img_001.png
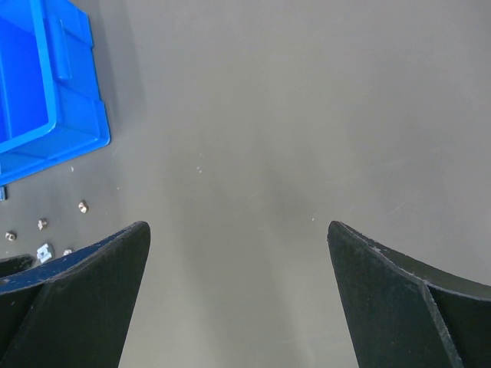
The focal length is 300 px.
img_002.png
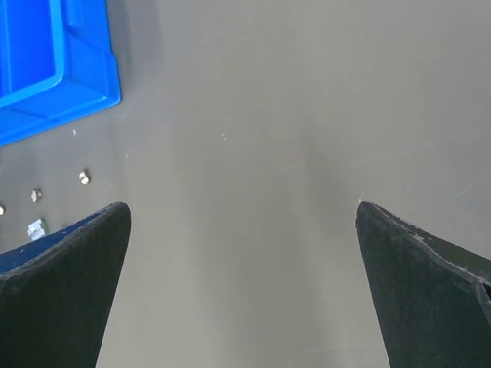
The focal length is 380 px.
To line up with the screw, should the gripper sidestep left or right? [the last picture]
Left.
